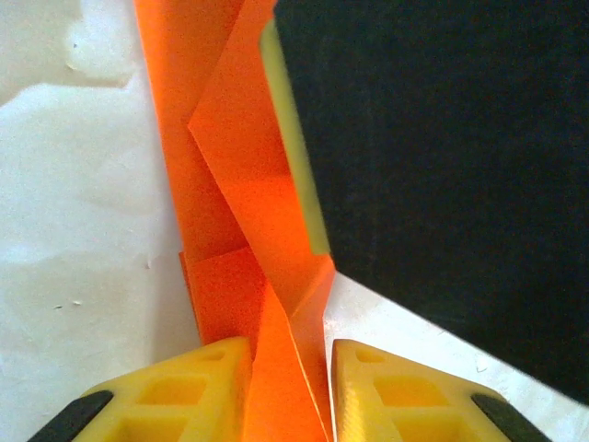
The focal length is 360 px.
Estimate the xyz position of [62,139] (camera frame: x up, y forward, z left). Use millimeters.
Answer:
(18, 75, 47)

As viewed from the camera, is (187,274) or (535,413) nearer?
(187,274)

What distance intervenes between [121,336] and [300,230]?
0.157ft

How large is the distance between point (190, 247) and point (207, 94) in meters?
0.036

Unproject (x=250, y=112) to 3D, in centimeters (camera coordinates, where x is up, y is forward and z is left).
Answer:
(2.7, 8.6, 0.9)

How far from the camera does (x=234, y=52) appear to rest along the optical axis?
85mm

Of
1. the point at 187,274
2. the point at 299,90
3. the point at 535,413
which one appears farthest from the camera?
the point at 535,413

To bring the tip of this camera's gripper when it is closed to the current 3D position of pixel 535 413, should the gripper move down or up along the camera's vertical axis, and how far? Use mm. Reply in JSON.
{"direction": "down", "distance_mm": 51}

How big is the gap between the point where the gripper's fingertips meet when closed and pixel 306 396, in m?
0.018

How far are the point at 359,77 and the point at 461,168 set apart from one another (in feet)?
0.047

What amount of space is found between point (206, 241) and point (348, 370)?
43 mm

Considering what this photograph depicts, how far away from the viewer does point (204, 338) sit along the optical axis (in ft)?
0.293

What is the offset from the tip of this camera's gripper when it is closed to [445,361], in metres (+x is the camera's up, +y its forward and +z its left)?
(-0.016, 0.038, -0.057)

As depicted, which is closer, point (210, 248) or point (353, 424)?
point (353, 424)

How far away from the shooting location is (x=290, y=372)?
0.328 ft

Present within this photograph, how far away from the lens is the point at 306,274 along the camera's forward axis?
3.50 inches

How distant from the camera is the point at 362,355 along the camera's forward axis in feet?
0.264

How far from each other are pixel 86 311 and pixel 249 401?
0.048 meters

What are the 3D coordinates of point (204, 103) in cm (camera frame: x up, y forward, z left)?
(2.8, 8.5, 2.0)

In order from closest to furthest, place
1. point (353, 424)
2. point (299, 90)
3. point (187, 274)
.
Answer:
point (299, 90) → point (353, 424) → point (187, 274)

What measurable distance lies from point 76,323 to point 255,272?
42mm

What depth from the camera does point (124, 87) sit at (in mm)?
80

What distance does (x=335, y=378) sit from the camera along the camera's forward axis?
0.288 feet

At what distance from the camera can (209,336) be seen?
0.090 m

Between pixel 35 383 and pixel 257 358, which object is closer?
pixel 35 383

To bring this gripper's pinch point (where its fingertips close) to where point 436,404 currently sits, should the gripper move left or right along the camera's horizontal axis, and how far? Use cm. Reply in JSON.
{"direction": "right", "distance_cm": 2.6}

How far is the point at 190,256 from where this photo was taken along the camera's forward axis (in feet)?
0.285
